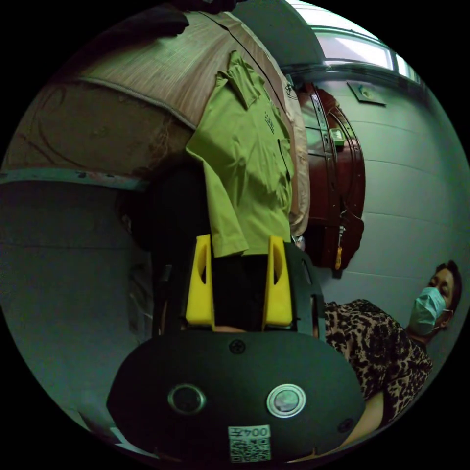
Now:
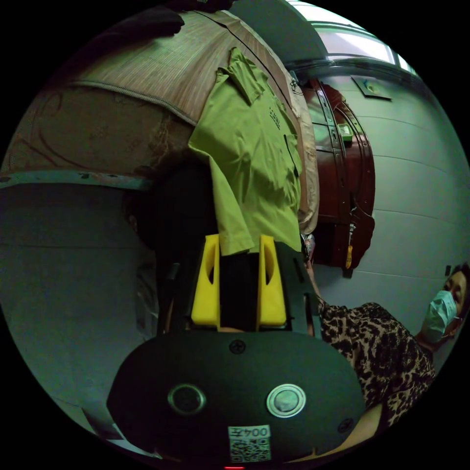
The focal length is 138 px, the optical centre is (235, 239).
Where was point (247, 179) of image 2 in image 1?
[242, 183]
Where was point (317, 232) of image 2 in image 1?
[307, 234]
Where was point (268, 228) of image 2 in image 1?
[261, 230]
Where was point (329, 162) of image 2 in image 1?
[320, 166]
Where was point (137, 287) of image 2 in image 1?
[130, 288]
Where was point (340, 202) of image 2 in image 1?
[330, 205]
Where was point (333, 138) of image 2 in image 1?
[325, 142]
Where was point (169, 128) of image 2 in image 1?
[169, 130]
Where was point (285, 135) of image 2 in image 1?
[278, 139]
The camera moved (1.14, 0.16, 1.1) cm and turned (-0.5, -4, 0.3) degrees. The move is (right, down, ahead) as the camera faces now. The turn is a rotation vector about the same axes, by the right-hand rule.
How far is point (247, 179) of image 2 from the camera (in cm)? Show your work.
Match in image 1: (242, 183)
Lens distortion: small
Corrected for the turn = (242, 183) rotated by (0.5, 4, -0.3) degrees = (251, 181)
Shift in x = 251 - 247 = 4 px, too small to triangulate
Depth ≈ 35.2 cm
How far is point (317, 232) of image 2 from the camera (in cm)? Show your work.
Match in image 1: (307, 234)
Lens distortion: too large to triangulate
Depth ≈ 120.2 cm
